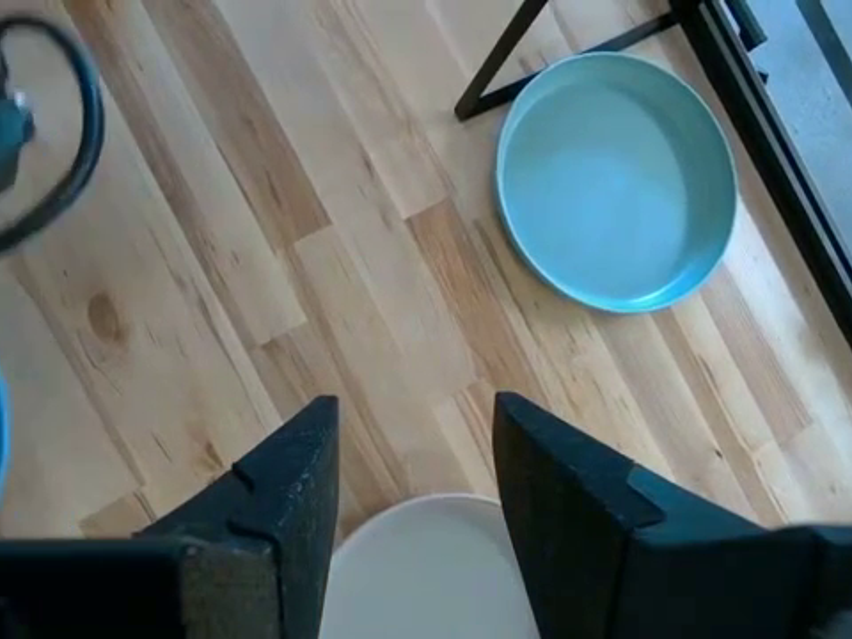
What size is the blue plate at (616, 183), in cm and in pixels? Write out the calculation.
Physical span: about 18.5 cm
Edge pixels: (615, 54), (615, 311)
Span in pixels = 311 - 54 = 257 px
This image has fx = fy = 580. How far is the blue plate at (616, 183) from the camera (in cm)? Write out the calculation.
Distance = focal length * physical span / span in pixels = 580 * 18.5 / 257 = 41.8 cm
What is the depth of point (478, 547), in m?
0.378
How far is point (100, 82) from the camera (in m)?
0.362
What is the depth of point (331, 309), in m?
0.376
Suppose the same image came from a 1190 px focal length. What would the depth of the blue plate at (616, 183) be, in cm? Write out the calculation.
Distance = focal length * physical span / span in pixels = 1190 * 18.5 / 257 = 85.7 cm
